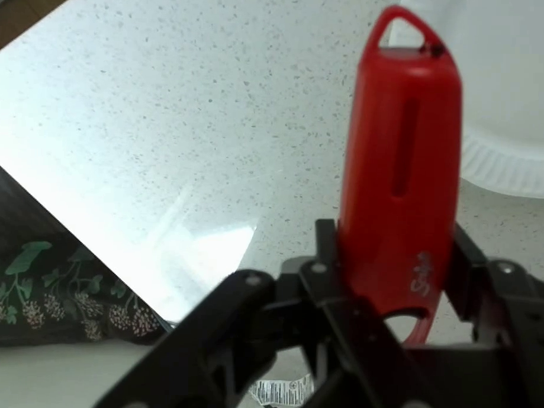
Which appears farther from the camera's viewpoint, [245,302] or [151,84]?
[151,84]

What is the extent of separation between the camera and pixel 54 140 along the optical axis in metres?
0.472

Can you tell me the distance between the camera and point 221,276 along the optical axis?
553 millimetres

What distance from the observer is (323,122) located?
35.5cm

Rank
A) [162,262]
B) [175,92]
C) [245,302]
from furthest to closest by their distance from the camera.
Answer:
[162,262], [175,92], [245,302]

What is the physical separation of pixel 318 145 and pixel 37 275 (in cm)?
116.0

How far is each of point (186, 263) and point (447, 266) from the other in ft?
1.476

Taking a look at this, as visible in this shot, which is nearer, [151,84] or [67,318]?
[151,84]

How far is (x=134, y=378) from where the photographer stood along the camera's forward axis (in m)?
0.087

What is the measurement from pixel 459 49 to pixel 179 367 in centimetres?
27.8

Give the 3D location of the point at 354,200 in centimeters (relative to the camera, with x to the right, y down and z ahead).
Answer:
(2.5, -0.1, 13.2)

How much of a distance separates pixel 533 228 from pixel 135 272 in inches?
19.04

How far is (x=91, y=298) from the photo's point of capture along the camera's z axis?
3.607 ft

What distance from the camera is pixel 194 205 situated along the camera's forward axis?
0.474 meters

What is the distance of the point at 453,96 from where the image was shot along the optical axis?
0.383ft

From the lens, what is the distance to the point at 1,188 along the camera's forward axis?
52.19 inches

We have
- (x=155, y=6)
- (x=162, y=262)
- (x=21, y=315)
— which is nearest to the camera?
(x=155, y=6)

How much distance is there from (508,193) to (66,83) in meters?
0.397

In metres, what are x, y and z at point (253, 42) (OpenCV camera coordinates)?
(-0.014, -0.122, 0.328)

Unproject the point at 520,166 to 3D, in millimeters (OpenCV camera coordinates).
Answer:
(189, -29, 318)

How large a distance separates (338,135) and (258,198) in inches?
4.54

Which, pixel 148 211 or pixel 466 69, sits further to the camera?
pixel 148 211

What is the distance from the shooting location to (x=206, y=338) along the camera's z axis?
97mm
